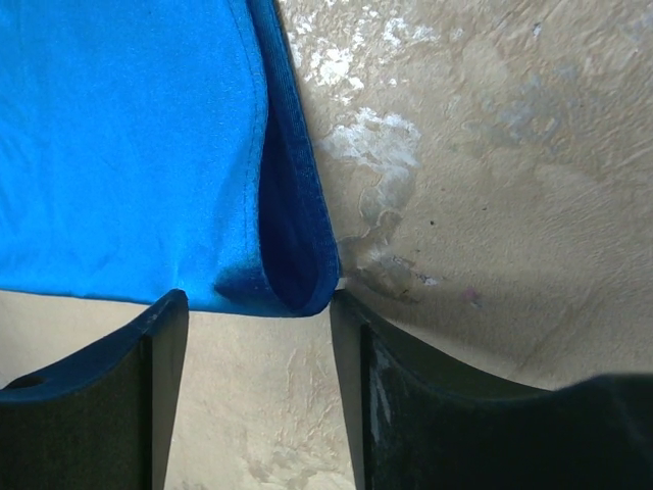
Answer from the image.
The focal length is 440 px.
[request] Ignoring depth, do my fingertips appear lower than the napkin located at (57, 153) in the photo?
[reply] yes
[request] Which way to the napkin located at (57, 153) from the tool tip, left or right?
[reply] left
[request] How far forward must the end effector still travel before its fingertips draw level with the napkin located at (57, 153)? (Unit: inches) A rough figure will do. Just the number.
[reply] 4
